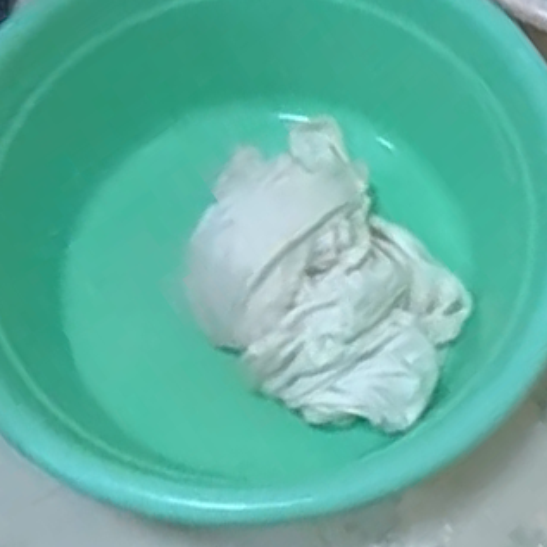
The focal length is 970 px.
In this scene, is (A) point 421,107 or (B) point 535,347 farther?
(A) point 421,107

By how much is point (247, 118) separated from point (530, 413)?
29.5 cm

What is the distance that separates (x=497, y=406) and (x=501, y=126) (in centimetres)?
19.0

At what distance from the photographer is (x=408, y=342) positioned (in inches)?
24.54

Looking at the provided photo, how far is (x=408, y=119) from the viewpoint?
0.738 meters

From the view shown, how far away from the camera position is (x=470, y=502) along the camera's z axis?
634 mm

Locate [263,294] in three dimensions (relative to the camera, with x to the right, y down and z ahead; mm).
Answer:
(-6, 13, 622)

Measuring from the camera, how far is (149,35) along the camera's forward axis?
0.658 m

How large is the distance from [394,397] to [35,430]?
0.225 metres

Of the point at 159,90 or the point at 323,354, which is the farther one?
the point at 159,90

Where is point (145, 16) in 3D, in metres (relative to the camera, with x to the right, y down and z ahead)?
(-0.085, -0.171, 0.647)

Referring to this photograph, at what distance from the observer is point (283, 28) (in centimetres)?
68.4

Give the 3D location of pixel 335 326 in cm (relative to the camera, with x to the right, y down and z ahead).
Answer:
(3.9, 3.3, 60.3)

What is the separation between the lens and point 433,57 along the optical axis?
69.4 cm

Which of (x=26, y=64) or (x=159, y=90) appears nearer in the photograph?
(x=26, y=64)

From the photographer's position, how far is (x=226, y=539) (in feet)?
2.079

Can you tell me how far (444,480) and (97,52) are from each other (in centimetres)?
36.5

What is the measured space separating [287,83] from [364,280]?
0.181 meters

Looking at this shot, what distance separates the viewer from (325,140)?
73.5 centimetres

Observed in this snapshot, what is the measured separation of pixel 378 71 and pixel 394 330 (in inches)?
8.25

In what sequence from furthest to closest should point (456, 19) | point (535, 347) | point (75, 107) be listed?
point (75, 107) → point (456, 19) → point (535, 347)

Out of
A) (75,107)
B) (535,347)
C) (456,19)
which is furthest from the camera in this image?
(75,107)

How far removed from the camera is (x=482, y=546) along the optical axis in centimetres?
62.3
